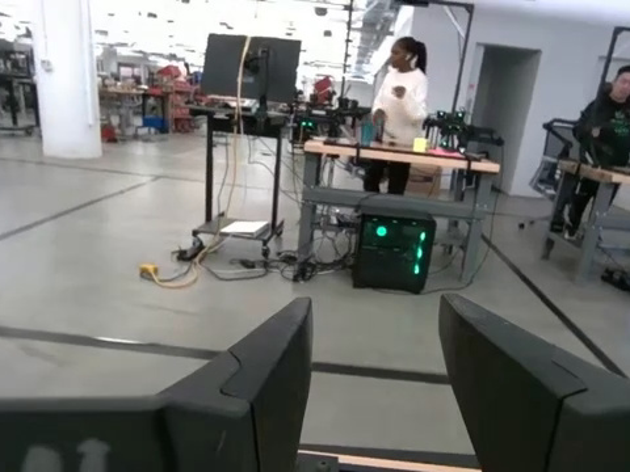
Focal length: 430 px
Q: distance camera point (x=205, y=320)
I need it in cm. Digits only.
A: 214.5
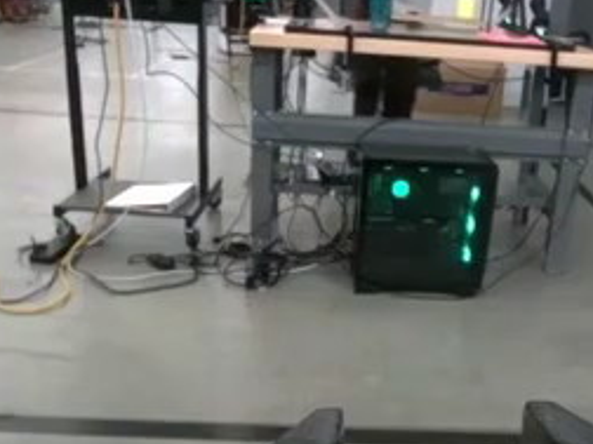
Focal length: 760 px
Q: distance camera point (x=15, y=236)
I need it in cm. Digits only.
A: 302.6
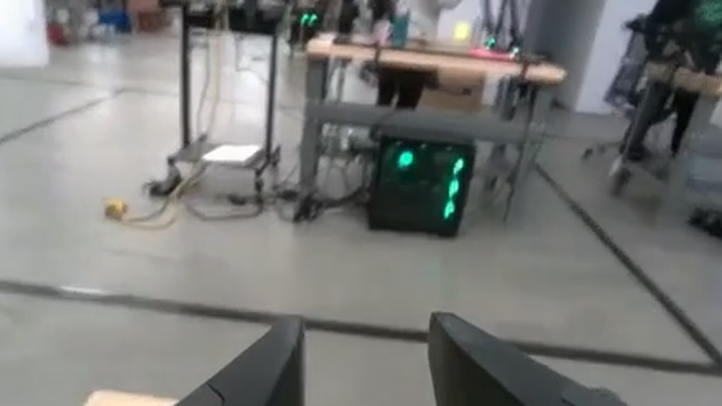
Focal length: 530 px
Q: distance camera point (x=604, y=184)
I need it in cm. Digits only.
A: 383.9
